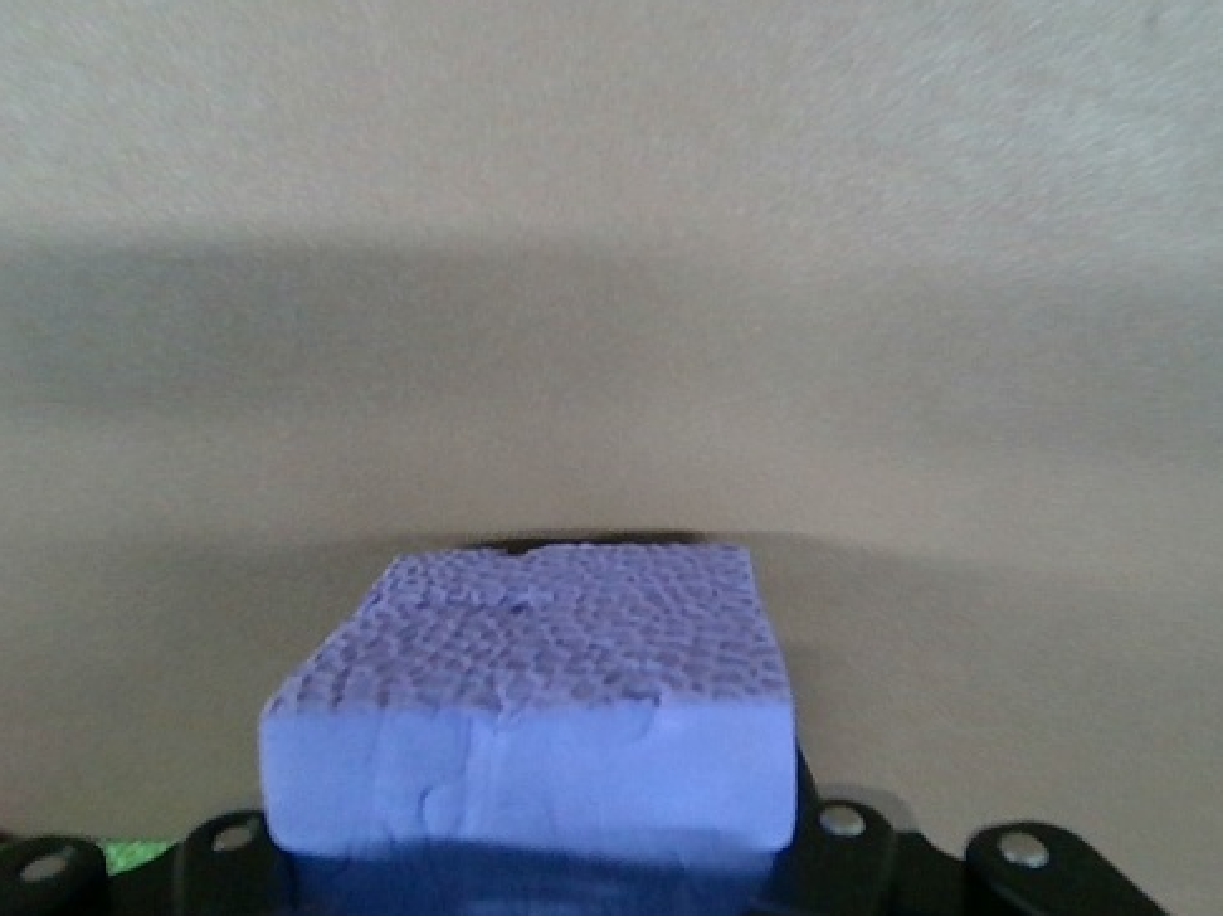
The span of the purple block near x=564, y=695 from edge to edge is 2 inches.
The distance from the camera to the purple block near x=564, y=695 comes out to 4 inches.
